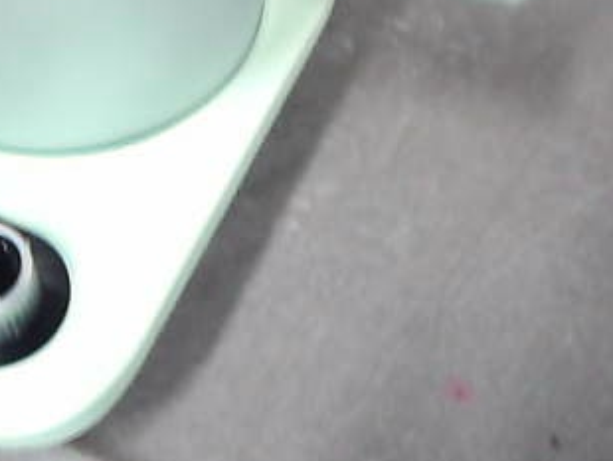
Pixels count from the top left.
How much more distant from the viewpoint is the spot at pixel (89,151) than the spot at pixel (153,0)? 0.046 metres.
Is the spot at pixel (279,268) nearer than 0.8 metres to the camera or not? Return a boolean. True
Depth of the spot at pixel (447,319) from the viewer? 0.355 metres.
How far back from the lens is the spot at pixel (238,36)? 0.314 metres.
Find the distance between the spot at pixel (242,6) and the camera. 0.301 metres.
